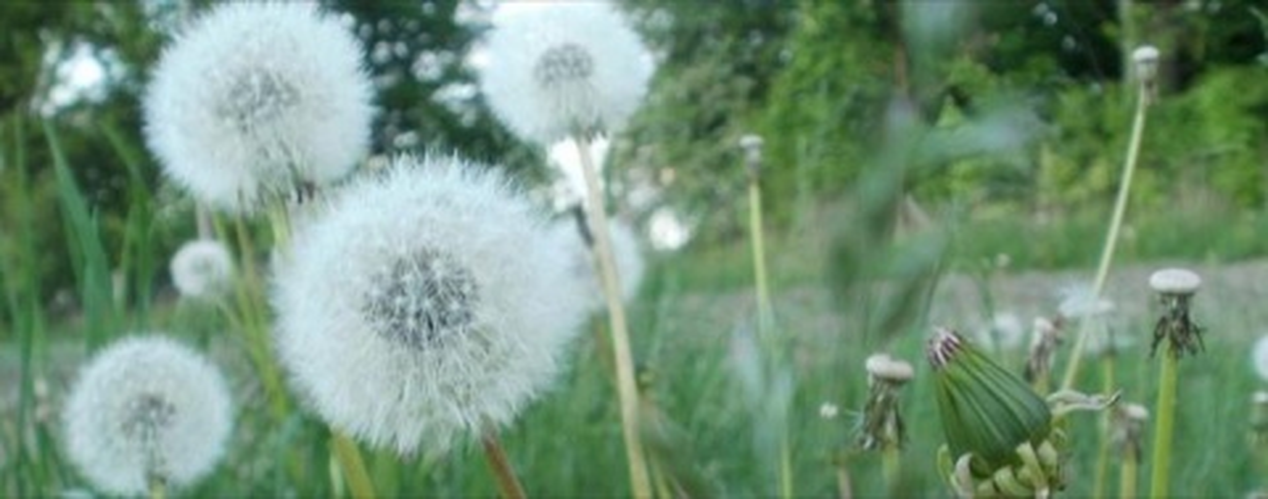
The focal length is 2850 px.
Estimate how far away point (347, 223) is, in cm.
54.7
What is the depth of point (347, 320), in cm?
54.8
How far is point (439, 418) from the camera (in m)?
0.537
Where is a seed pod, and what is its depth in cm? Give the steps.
Position in the image: (984, 405)
Opposite edges: (936, 333), (1018, 463)
Apparent size = sqrt((1018 - 936)**2 + (463 - 333)**2) = 154 px
Physical size ~ 2.3 cm
Depth = focal length * physical size / apparent size = 2850 * 2.3 / 154 = 42.6 cm
